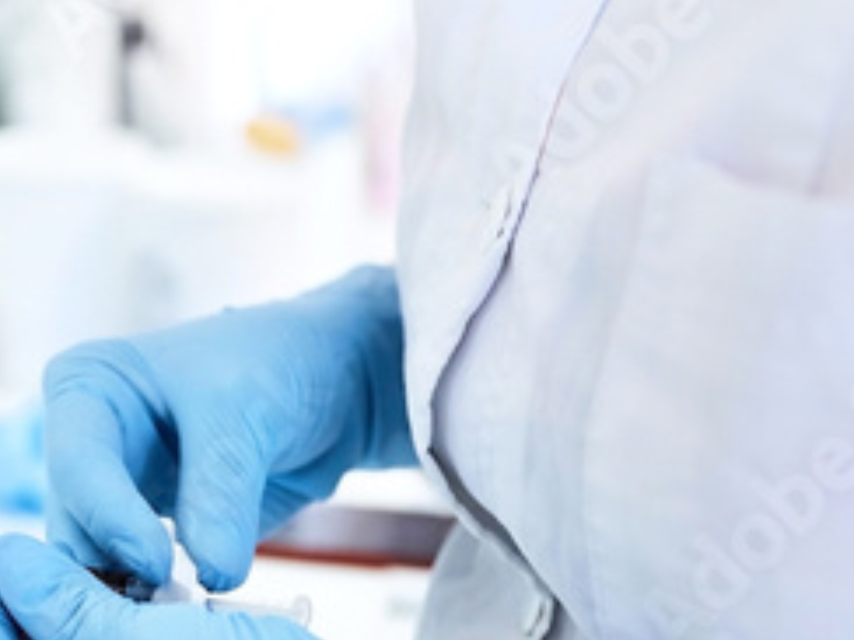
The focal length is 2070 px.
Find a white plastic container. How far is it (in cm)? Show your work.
Pixel: (54, 243)
Edges: (36, 389), (64, 134)
Apparent size = sqrt((64 - 36)^2 + (389 - 134)^2) = 257 px
Actual size: about 12.4 cm
Depth = focal length * actual size / apparent size = 2070 * 12.4 / 257 = 99.9 cm
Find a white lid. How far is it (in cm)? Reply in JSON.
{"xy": [50, 159], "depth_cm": 99.4}
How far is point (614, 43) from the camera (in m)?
0.532
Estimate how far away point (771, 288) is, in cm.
48.9
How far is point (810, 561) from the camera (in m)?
0.490
